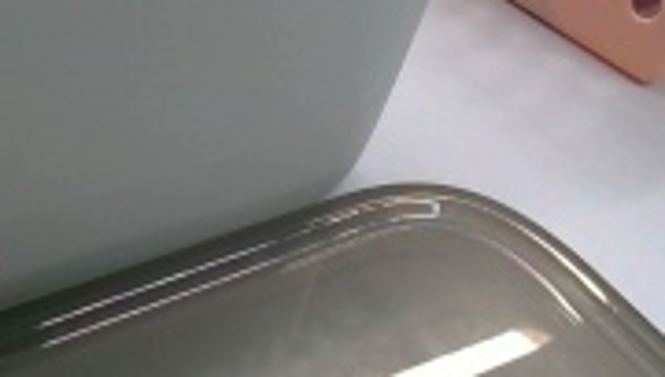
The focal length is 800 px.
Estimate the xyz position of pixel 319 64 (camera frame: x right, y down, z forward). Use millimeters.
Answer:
(-3, -21, 141)

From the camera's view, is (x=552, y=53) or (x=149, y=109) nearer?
(x=149, y=109)

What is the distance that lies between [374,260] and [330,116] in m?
0.033

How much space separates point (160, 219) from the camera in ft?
0.468

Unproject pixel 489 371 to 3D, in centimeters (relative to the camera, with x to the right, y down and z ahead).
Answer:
(3.0, 3.6, 15.5)

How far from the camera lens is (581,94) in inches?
9.74

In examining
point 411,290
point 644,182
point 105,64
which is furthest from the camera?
point 644,182

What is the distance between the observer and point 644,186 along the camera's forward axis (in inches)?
8.66

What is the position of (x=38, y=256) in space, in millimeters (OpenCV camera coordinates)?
(-49, 11, 130)

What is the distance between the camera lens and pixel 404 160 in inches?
8.05

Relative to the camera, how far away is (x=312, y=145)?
0.158 m

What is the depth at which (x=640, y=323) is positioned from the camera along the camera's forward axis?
0.174 m

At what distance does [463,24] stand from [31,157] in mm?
176

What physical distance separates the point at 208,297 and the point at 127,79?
0.052 metres

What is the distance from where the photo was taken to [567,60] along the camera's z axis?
25.9cm

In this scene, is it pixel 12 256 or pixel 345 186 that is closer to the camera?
pixel 12 256

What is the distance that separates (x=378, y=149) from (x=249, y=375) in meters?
0.081

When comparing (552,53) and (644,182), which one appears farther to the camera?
(552,53)

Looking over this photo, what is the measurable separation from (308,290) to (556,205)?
0.077 m

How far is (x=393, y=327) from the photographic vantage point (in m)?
0.158

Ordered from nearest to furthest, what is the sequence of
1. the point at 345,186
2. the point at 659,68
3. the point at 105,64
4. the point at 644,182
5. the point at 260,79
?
the point at 105,64, the point at 260,79, the point at 345,186, the point at 644,182, the point at 659,68

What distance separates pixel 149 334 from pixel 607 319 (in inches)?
3.80

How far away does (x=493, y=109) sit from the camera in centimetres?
23.0
